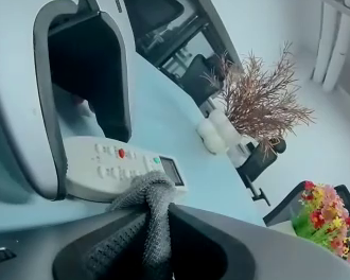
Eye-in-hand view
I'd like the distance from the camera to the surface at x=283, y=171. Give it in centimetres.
Approx. 239.6 cm
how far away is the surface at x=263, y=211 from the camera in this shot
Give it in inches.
Approx. 92.3 in
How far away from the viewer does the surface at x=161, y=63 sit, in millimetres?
Approx. 2083 mm
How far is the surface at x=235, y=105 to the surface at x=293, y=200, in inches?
Approx. 27.4 in
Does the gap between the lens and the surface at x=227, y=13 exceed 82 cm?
Yes
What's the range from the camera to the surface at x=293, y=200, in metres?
Approx. 0.705 m
